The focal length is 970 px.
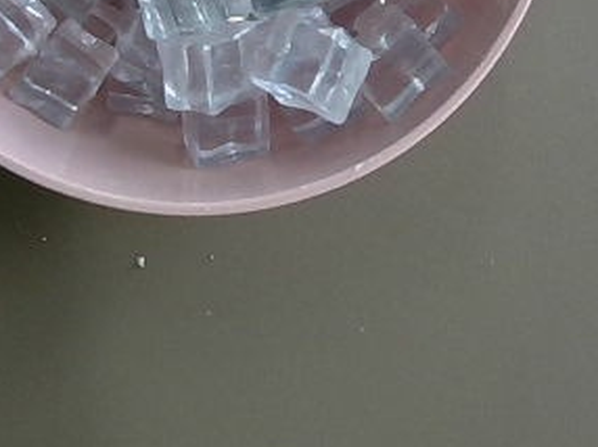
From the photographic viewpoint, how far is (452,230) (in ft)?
1.18

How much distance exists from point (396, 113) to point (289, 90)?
0.03 m

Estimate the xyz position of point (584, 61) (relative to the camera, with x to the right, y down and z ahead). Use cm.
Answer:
(10.7, -6.1, 35.5)

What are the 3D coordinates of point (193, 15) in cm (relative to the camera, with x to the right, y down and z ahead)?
(-2.9, -5.8, 26.6)

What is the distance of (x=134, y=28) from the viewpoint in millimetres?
290

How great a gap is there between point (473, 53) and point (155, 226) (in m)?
0.14

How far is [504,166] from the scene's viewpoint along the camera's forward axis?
0.36m

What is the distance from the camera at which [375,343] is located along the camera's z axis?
14.26 inches

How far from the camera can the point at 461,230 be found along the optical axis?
0.36m

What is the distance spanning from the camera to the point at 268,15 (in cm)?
27.1

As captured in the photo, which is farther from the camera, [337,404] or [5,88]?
[337,404]

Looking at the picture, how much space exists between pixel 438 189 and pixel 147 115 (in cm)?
11.2

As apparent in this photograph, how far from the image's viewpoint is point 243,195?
0.26 m

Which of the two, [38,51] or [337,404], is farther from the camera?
[337,404]

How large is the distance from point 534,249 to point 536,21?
0.280 ft

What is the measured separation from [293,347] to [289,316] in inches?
0.46

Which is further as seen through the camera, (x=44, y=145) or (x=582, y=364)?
(x=582, y=364)

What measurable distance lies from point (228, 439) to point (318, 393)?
0.04 meters

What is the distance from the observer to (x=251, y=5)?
27.0cm

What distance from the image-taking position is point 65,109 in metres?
0.29

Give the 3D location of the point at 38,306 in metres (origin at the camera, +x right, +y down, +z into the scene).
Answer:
(-0.093, 0.029, 0.353)
